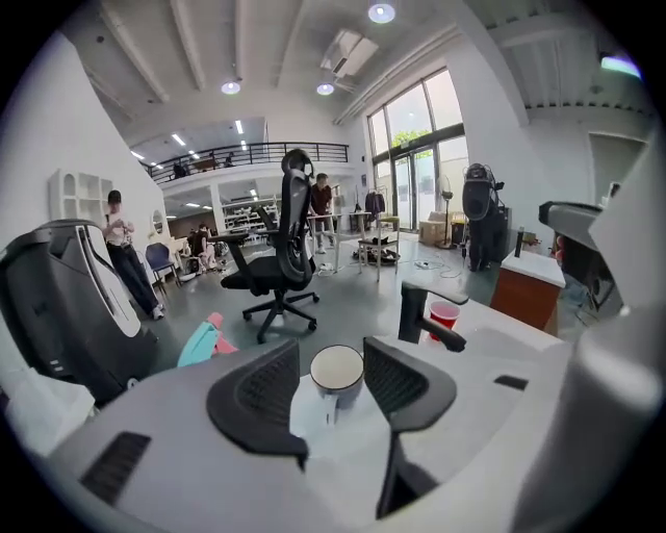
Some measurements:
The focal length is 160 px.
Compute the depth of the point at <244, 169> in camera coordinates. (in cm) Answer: approximately 437.8 cm
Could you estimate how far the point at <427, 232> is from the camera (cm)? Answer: approximately 325.0 cm
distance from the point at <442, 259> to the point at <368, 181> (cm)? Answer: approximately 432.8 cm
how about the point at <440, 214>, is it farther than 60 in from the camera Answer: yes
